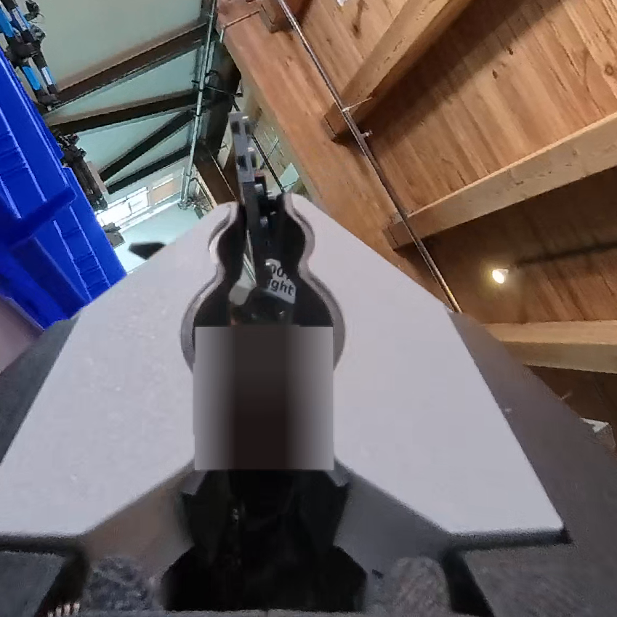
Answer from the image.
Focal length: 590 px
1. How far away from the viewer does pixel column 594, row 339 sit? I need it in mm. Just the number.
3858
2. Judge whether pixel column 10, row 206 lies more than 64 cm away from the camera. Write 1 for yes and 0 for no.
0
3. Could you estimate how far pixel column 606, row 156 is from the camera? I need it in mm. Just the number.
2919
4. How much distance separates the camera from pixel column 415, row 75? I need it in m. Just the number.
4.364
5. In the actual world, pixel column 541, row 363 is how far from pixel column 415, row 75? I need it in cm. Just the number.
231.5
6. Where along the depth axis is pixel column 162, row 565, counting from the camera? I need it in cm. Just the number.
7.6
